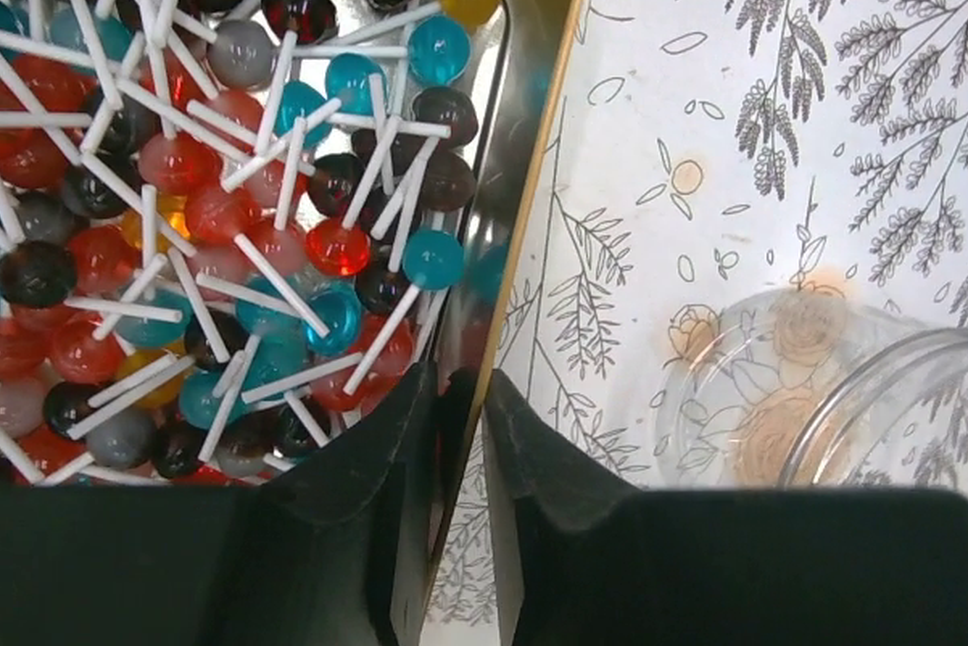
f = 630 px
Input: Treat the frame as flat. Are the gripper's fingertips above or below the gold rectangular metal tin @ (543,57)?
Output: below
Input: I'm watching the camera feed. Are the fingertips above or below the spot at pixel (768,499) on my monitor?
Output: above
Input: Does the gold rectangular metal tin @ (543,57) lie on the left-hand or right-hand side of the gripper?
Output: right
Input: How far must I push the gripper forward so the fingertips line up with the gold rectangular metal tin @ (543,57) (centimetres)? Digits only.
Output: 3.6
